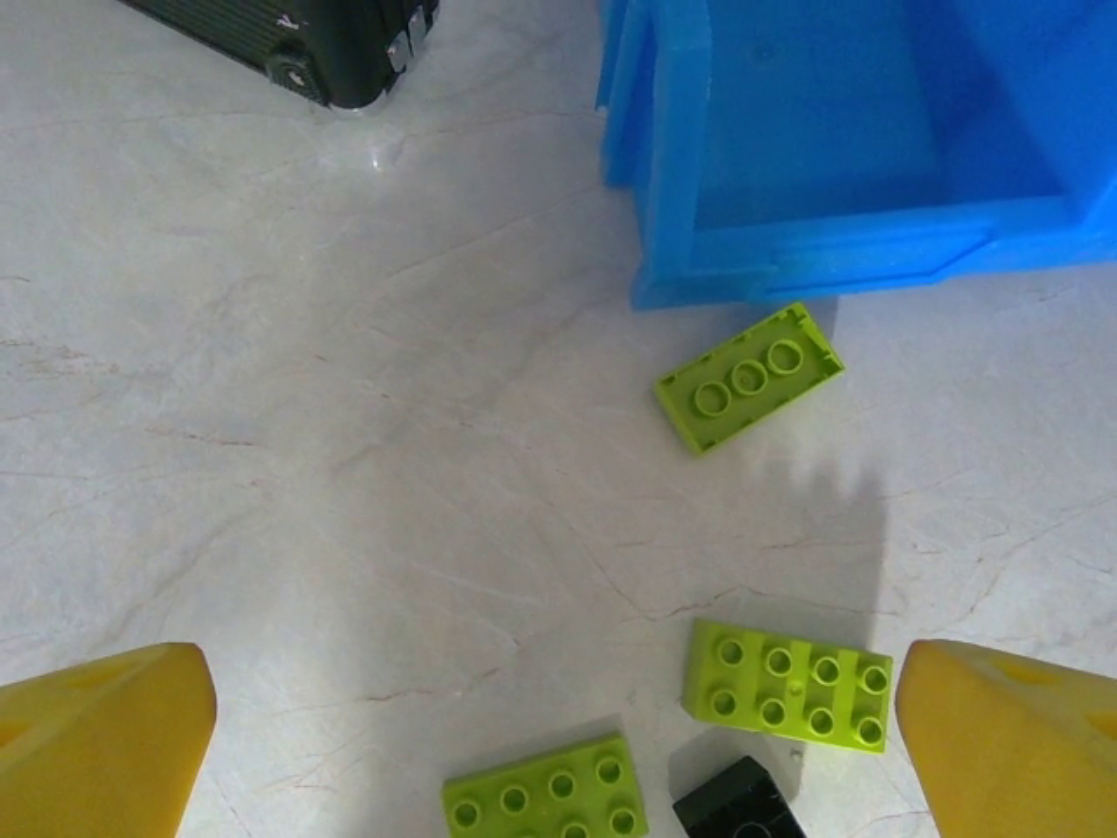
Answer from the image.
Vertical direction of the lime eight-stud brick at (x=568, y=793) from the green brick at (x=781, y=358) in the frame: down
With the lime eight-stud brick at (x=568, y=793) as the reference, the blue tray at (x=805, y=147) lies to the right in the picture.
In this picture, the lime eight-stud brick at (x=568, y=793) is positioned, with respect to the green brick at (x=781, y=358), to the left.
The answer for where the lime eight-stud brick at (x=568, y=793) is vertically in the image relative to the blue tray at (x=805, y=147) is down.
